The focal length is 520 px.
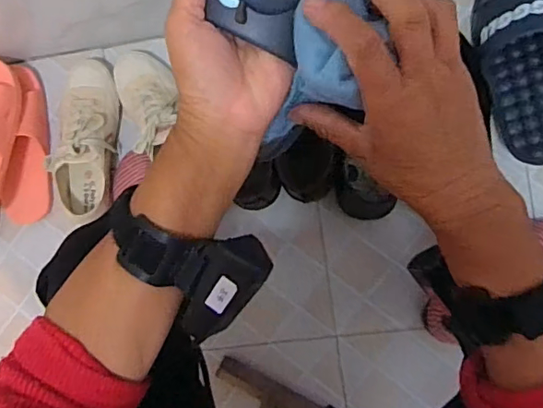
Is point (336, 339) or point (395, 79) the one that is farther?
point (336, 339)

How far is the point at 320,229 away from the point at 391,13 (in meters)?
0.56

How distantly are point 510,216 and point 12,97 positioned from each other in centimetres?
69.4

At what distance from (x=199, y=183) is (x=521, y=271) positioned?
0.19 m

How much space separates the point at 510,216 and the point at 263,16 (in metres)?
0.18

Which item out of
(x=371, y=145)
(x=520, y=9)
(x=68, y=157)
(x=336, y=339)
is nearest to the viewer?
(x=371, y=145)

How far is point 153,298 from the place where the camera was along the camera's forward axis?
0.33 meters

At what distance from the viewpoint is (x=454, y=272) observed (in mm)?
328

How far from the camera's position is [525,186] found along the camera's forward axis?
80.7cm

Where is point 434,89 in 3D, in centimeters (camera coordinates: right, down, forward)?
(8.7, -6.2, 28.8)

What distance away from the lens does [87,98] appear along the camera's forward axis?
0.78 metres

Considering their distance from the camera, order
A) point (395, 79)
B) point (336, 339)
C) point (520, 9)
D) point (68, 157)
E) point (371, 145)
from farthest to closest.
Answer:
point (336, 339), point (68, 157), point (520, 9), point (371, 145), point (395, 79)

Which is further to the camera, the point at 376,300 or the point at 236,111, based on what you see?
the point at 376,300

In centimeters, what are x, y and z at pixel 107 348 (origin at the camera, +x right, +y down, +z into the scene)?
(-10.3, 9.0, 32.2)

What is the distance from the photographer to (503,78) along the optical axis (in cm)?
74.9

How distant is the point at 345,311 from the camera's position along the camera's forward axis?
0.84 m

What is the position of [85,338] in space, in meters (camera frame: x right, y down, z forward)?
(-0.116, 0.083, 0.318)

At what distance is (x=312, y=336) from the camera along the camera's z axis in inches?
33.12

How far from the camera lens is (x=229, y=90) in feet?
0.98

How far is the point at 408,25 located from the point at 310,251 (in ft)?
1.89

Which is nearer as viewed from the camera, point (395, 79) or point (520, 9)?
point (395, 79)

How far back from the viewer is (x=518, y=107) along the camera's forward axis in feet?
2.44

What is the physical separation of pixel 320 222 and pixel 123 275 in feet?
1.73
